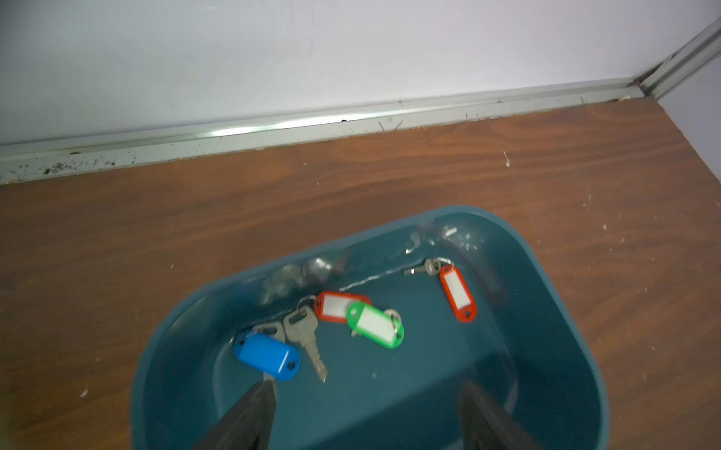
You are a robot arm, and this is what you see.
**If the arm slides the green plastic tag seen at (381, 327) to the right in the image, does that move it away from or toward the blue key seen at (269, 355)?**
away from

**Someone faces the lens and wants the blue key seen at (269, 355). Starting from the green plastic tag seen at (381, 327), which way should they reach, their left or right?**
right

